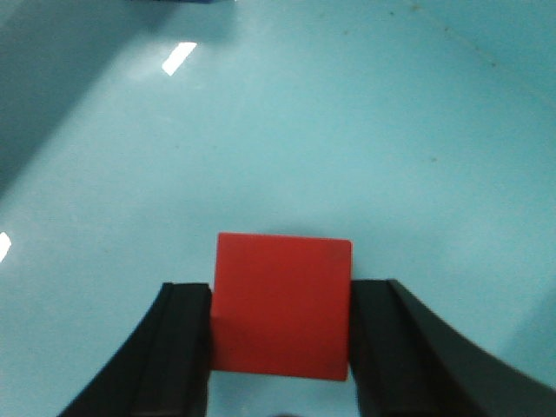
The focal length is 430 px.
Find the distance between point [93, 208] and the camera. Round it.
16 cm
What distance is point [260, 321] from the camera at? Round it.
10 cm
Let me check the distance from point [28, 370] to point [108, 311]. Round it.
3 cm
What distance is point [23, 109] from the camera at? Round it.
16 cm
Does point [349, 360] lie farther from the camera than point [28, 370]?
No
